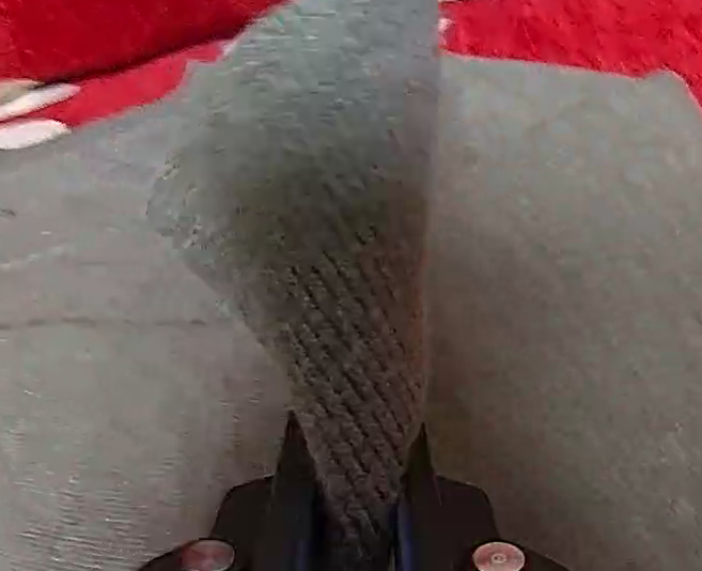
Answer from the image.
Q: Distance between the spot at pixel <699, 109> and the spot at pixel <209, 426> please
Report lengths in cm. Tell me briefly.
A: About 18.1 centimeters apart.
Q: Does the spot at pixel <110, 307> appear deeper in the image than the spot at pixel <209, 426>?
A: Yes
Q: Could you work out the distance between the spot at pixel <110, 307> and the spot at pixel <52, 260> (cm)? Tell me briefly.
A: The distance is about 4.1 centimeters.
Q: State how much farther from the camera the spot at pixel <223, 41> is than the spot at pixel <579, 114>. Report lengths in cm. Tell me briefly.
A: Roughly 9.7 centimeters.
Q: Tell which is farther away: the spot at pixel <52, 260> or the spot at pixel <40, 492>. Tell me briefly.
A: The spot at pixel <52, 260>.
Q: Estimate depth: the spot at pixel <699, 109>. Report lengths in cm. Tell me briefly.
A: That's 19.1 centimeters.
